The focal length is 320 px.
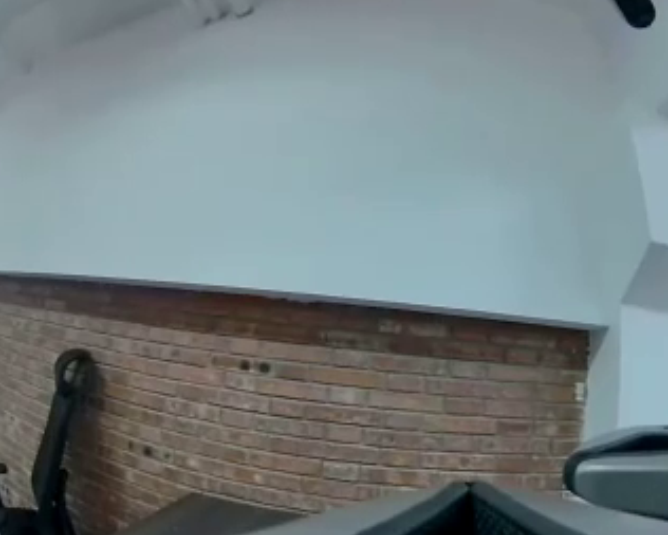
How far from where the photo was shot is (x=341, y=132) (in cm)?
109.1

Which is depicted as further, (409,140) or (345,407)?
(409,140)

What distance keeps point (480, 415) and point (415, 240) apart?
1.862 feet

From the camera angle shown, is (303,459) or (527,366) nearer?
(527,366)

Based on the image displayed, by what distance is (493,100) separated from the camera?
1.01m

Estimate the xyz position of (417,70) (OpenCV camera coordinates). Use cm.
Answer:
(26.0, -75.4, 113.1)

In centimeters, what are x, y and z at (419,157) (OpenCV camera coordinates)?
(25.1, -35.5, 98.9)

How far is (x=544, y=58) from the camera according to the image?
1.05 m

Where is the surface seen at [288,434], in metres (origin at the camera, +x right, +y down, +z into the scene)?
(-0.167, 0.504, 0.953)

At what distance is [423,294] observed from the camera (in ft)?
2.76

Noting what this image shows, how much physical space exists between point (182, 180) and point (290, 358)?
2.394 feet

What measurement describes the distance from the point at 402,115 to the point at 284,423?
107.4cm

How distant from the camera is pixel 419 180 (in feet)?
3.15

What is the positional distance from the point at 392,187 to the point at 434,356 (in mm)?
534

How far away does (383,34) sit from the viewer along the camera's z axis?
124.7cm

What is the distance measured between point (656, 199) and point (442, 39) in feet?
3.48

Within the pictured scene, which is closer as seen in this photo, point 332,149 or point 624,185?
point 624,185

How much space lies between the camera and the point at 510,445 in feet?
2.49

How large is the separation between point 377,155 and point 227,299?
67.8 cm

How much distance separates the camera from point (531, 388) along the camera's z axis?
2.608 feet

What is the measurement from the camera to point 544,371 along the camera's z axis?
799 millimetres
